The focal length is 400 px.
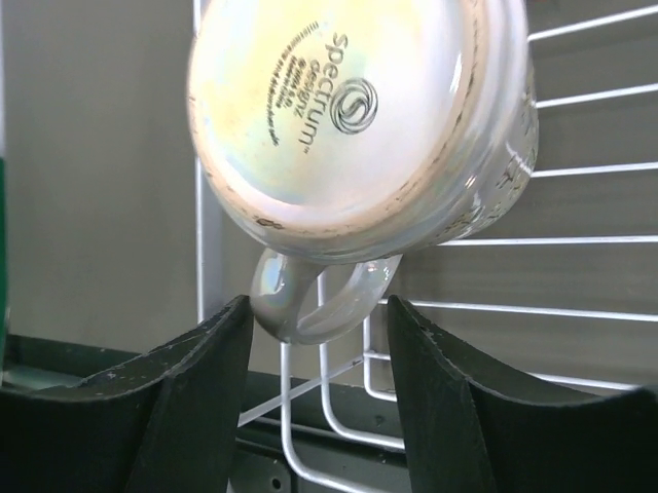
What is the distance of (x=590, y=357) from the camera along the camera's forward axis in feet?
0.592

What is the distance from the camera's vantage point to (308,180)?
9.2cm

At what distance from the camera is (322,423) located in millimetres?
245

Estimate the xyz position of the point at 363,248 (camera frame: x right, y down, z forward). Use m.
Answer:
(0.008, 0.000, 0.097)

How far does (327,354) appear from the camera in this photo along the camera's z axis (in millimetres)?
240

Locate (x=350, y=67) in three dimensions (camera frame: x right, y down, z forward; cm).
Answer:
(0.5, -4.0, 8.7)

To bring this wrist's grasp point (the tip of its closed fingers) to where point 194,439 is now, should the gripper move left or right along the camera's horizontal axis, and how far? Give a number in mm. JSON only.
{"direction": "left", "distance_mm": 24}

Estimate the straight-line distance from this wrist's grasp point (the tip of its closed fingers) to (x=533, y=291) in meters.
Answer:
0.109

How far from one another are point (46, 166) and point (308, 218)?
0.383 m

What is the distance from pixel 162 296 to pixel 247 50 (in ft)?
0.804

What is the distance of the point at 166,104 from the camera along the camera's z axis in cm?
29.8

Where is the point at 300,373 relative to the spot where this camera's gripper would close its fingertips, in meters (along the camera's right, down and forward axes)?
(-0.014, 0.057, 0.101)

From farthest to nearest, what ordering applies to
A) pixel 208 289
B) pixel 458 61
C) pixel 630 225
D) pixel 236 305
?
pixel 208 289, pixel 630 225, pixel 236 305, pixel 458 61

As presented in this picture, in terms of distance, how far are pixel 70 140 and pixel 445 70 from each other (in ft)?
1.232

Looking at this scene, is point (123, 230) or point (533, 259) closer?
point (533, 259)

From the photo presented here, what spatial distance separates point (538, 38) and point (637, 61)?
0.042 m

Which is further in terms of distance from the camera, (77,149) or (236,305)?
(77,149)

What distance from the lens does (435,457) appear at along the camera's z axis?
0.283ft

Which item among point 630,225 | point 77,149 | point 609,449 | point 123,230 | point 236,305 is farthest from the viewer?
point 77,149

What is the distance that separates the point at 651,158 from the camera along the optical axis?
0.170 meters

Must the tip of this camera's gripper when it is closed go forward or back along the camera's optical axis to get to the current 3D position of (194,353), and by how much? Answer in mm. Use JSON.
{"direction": "back", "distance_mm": 59}

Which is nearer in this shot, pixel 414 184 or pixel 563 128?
pixel 414 184

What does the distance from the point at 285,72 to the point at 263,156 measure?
0.066ft

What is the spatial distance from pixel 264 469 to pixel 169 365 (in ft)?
0.699

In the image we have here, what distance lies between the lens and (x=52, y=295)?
36.8cm

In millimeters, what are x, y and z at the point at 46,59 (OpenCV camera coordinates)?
(-259, -175, 365)

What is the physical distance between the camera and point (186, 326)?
0.961 ft
